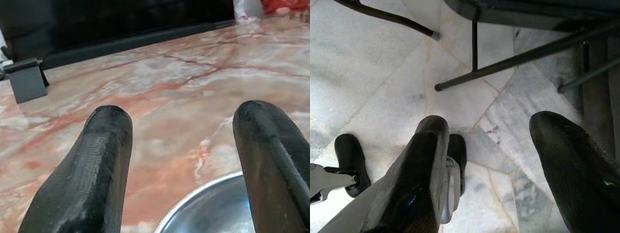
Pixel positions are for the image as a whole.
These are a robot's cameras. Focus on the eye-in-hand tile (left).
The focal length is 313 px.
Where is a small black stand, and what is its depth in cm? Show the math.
Location: (26, 79)
Endpoints: (21, 61), (32, 98)
Size in pixels = sqrt((32 - 21)^2 + (98 - 61)^2) = 39 px
Actual size ≈ 8.2 cm
Distance = focal length * actual size / size in pixels = 313 * 8.2 / 39 = 65.8 cm
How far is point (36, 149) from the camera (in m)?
0.443
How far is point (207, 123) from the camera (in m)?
0.414
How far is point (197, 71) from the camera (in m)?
0.609
